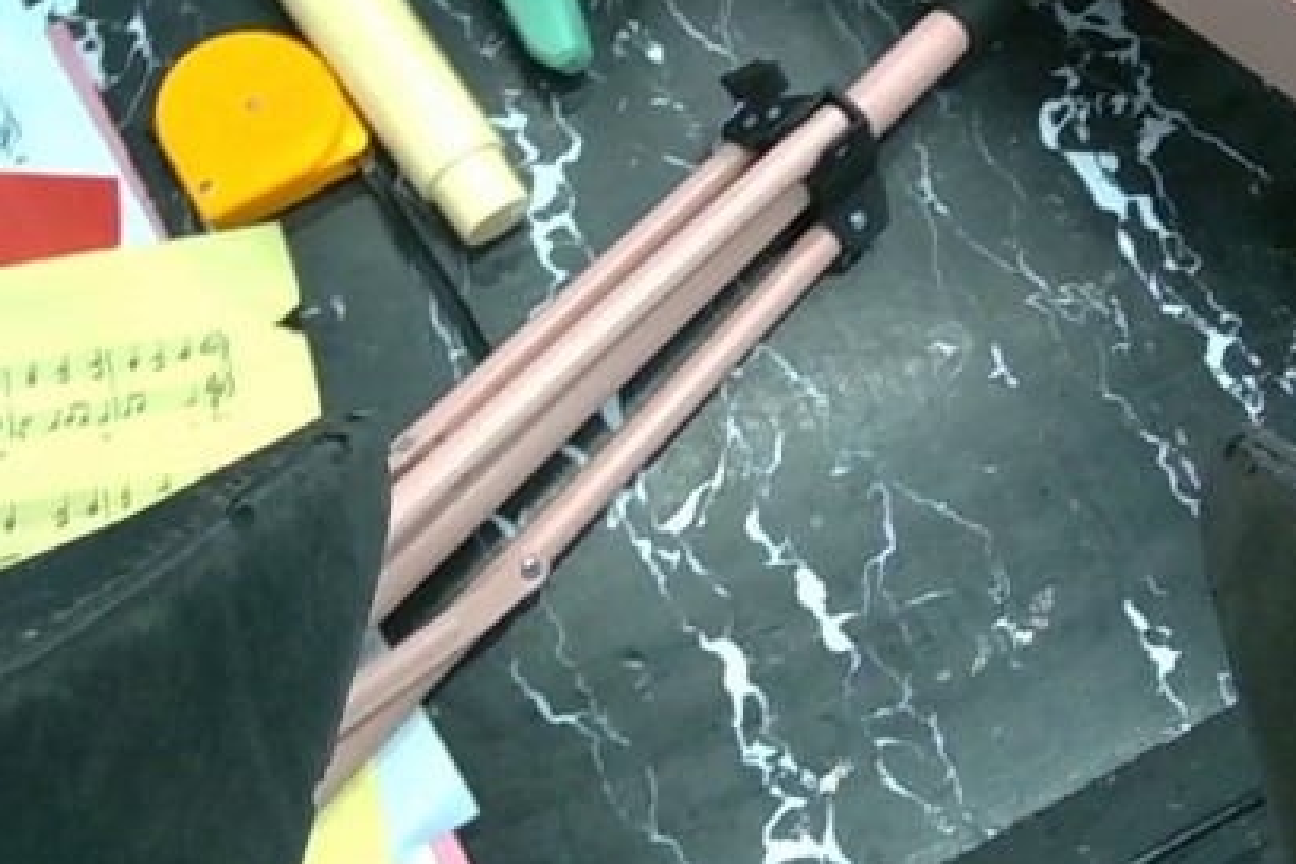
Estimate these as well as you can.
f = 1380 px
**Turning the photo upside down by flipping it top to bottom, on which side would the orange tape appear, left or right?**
Left

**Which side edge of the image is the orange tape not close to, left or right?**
Right

